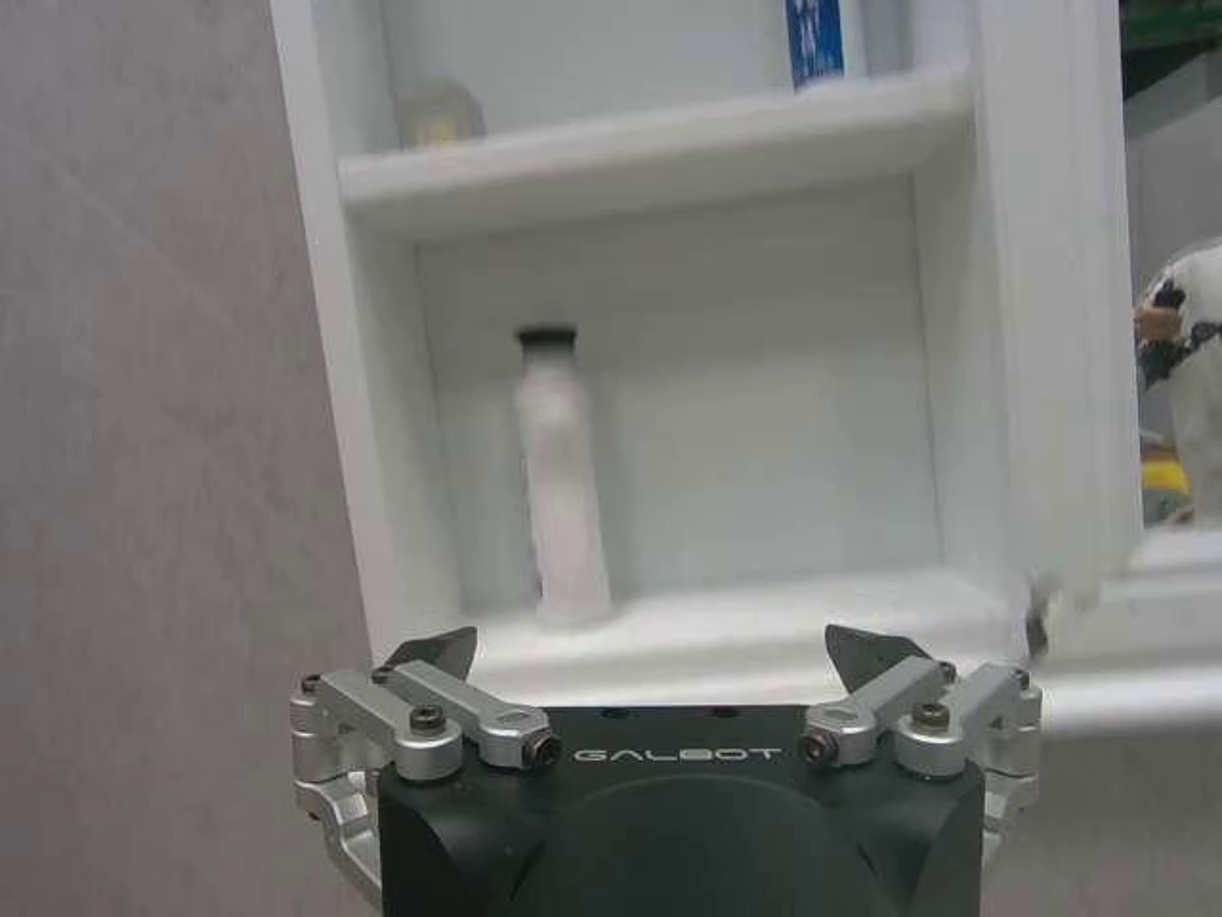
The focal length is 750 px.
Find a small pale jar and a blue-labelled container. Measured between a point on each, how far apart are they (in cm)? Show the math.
Small pale jar: at (436, 115), depth ≈ 34.8 cm
Blue-labelled container: at (820, 39), depth ≈ 35.4 cm
Offset in the image plane ≈ 18.5 cm
Depth offset = 35.4 - 34.8 = 0.6 cm
Straight-line distance = sqrt(offset in the image plane^2 + depth offset^2) = sqrt(18.5^2 + 0.6^2) = 18.5 cm
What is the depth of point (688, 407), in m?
0.41
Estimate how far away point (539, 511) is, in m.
0.36
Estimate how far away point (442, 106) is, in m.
0.35
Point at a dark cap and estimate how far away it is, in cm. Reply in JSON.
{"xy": [548, 339], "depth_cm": 36.0}
